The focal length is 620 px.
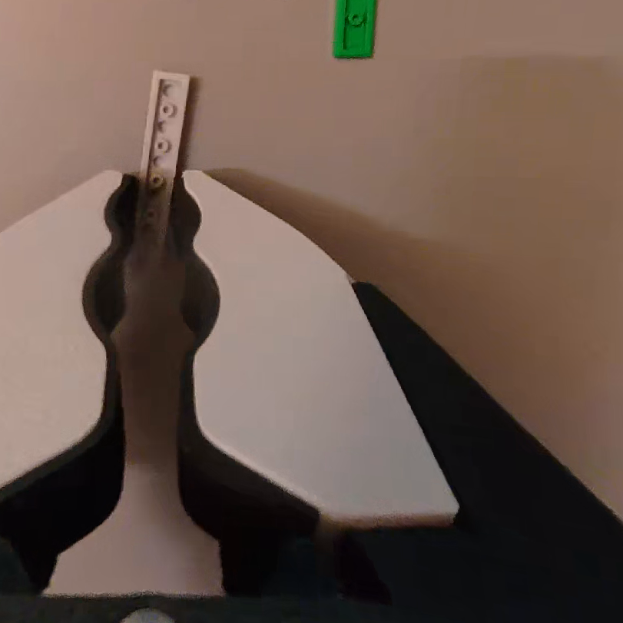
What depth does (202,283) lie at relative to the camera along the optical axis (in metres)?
0.096

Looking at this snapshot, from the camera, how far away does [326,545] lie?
68 millimetres

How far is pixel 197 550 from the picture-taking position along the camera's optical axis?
183 millimetres

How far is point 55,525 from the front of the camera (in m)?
0.069

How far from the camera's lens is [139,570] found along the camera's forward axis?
0.182 metres

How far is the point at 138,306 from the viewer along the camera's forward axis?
150 mm

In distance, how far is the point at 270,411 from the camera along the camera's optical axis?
7.7 cm

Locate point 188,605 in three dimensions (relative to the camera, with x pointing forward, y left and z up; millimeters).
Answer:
(55, 11, -24)

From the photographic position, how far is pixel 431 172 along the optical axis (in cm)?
15.4

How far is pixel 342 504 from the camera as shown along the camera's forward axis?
7.0 centimetres
